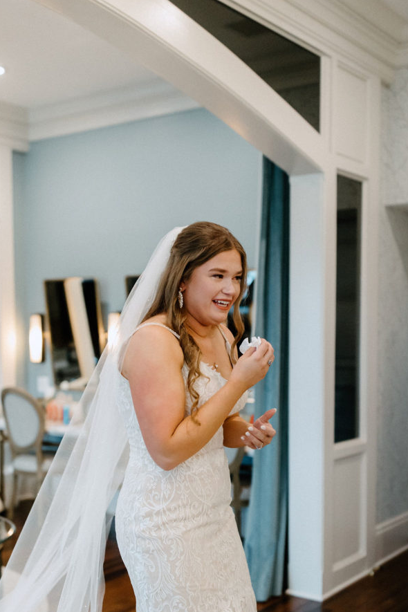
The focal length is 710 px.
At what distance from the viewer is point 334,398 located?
12.6 ft

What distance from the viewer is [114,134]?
5721 millimetres

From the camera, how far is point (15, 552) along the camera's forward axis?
2.18 metres

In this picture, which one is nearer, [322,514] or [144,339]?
[144,339]

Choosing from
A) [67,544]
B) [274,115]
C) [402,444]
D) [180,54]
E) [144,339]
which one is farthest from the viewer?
[402,444]

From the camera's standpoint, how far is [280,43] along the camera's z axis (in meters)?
3.44

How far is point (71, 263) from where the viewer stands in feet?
19.7

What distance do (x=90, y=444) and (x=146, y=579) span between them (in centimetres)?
45

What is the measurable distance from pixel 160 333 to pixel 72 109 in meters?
4.54

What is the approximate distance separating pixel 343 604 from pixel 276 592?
35 centimetres

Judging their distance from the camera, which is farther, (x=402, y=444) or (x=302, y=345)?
(x=402, y=444)

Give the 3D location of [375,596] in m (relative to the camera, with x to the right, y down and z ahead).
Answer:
(0.91, 1.55, 3.74)

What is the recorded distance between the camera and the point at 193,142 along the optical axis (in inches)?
207

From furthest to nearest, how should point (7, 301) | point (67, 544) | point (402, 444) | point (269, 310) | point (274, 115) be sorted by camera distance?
point (7, 301) > point (402, 444) > point (269, 310) > point (274, 115) > point (67, 544)

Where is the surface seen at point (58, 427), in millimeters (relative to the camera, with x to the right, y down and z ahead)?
(-1087, 904, 5282)

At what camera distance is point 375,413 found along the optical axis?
14.0 feet

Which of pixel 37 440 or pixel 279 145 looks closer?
pixel 279 145

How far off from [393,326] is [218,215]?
1.48m

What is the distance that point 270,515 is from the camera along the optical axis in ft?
12.4

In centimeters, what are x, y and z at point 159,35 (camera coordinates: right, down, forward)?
(-16, -99, 261)

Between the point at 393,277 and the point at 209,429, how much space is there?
3.05 metres

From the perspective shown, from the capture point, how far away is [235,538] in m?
1.90

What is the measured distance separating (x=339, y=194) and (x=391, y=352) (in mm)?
1138
